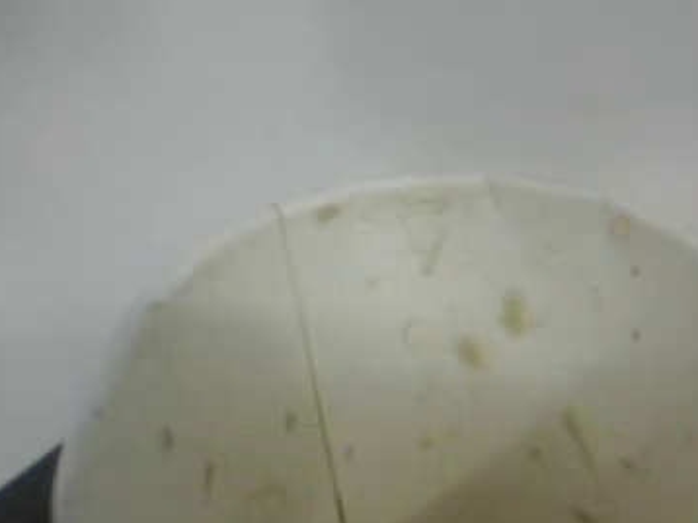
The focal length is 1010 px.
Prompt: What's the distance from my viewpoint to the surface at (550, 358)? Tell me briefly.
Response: The surface at (550, 358) sits 13.3 centimeters from the camera.

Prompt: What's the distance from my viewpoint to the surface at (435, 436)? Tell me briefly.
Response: The surface at (435, 436) sits 14.1 centimeters from the camera.

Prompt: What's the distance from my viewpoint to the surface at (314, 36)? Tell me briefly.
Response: The surface at (314, 36) sits 17.6 centimeters from the camera.

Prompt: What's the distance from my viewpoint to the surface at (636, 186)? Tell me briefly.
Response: The surface at (636, 186) sits 16.6 centimeters from the camera.

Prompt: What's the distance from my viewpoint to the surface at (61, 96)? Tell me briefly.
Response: The surface at (61, 96) sits 19.7 centimeters from the camera.

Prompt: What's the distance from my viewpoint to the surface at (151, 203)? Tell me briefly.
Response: The surface at (151, 203) sits 19.9 centimeters from the camera.

